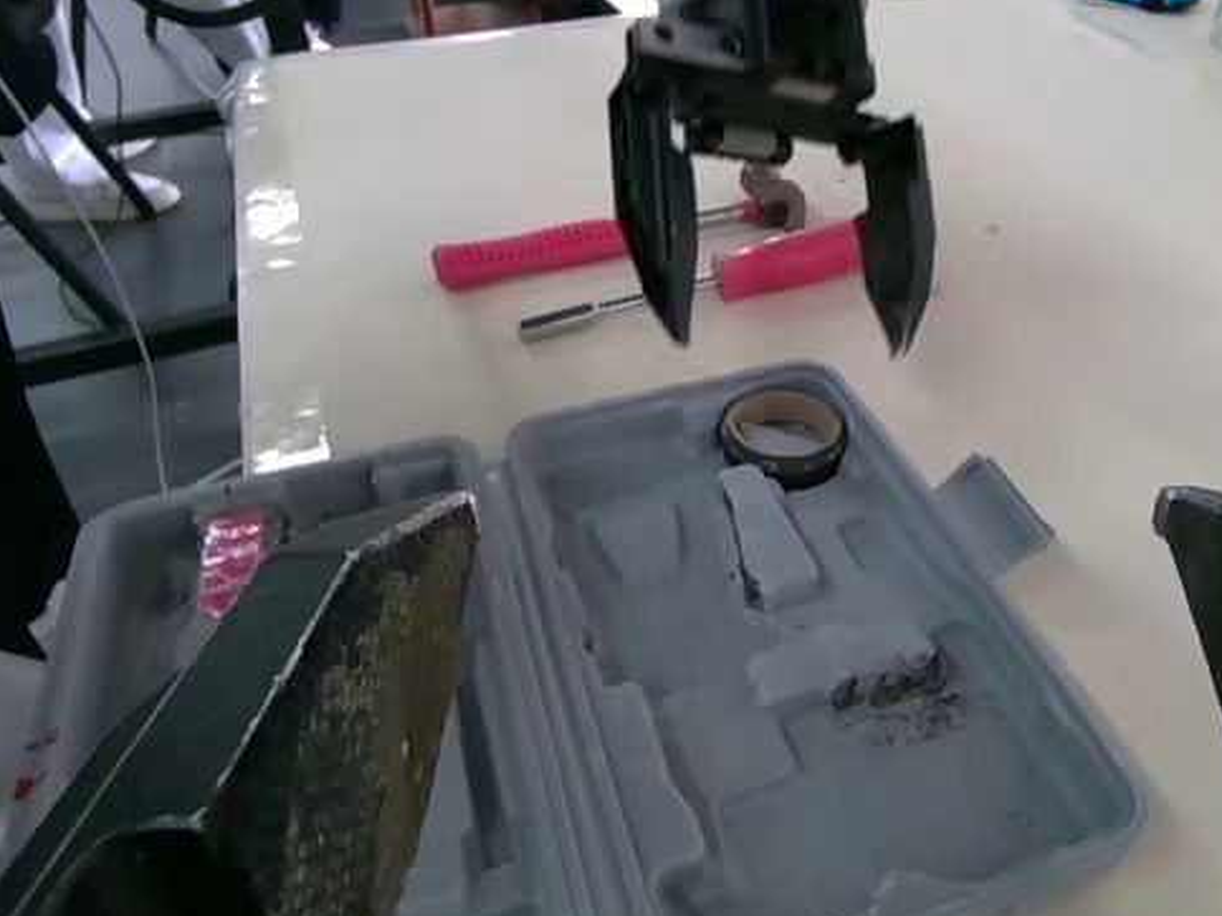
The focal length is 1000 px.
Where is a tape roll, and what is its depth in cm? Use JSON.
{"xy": [800, 456], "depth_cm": 32.1}
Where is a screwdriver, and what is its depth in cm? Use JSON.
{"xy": [805, 259], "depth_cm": 42.2}
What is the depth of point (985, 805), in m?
0.237
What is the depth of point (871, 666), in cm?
25.9
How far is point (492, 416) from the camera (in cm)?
37.1
